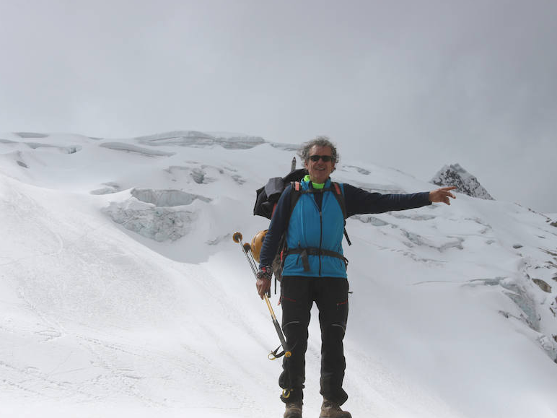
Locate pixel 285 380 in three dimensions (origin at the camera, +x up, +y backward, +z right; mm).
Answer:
(-1592, -4134, 65)

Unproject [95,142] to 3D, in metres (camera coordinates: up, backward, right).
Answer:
(5.80, -39.45, -15.97)

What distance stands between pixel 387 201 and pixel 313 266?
111 cm

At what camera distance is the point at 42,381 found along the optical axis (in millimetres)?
6272

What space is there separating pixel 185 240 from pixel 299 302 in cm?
1703

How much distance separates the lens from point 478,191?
3104 inches

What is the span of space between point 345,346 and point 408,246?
1334 centimetres

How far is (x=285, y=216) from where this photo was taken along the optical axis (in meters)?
4.54

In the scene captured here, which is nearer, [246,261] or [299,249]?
[299,249]

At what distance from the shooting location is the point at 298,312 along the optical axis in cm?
425

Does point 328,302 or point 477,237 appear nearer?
point 328,302

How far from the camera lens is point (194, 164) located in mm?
28542

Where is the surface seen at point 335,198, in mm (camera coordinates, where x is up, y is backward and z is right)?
(103, -4555, 589)

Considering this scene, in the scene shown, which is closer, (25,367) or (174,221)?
(25,367)

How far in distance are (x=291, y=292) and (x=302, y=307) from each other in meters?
0.18

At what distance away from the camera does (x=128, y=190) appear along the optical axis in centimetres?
2265

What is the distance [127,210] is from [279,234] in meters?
17.4

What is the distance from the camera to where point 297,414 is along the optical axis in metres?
3.92

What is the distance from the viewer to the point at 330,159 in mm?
4638

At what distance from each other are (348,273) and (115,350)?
13344mm

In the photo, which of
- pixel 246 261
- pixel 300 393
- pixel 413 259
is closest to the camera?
pixel 300 393

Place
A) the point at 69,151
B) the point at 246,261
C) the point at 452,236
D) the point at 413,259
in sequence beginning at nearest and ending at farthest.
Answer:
the point at 246,261 → the point at 413,259 → the point at 452,236 → the point at 69,151

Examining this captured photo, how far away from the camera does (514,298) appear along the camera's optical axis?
2258cm
